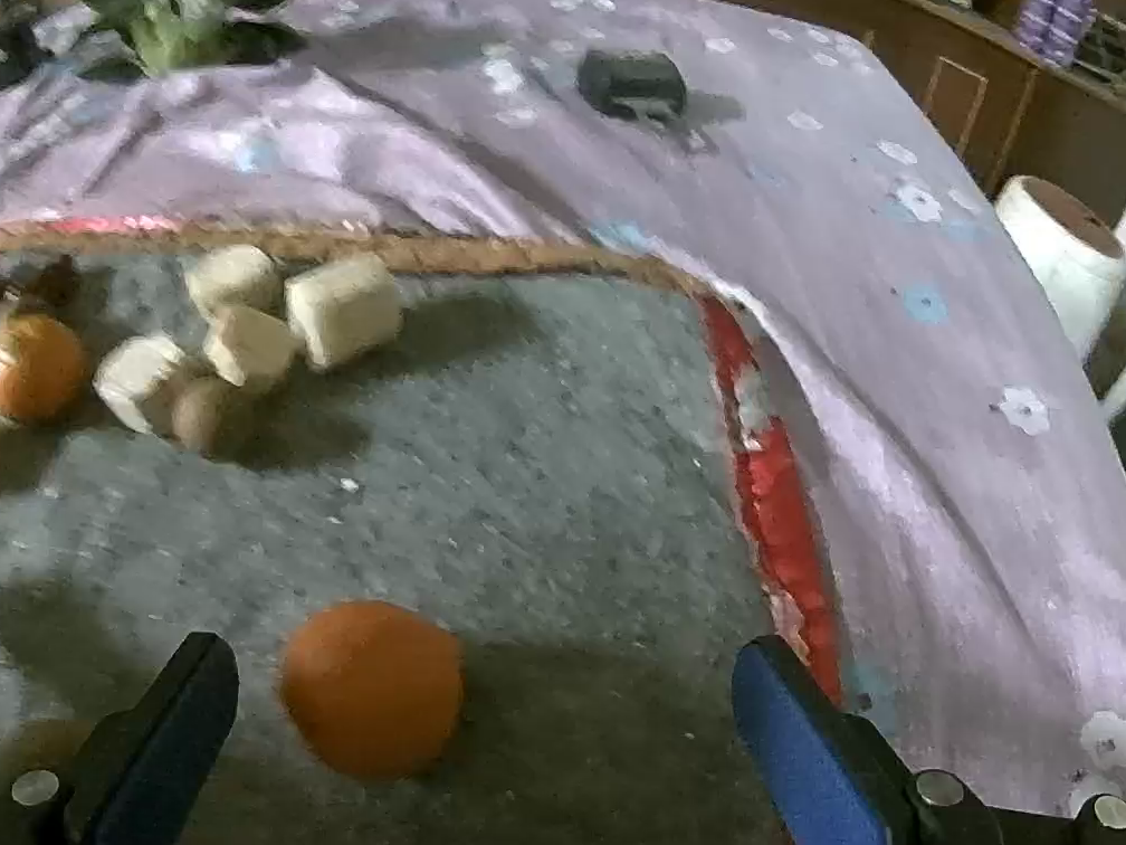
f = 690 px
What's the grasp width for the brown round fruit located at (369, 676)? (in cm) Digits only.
3.4
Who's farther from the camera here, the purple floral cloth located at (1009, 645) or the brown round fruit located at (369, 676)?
purple floral cloth
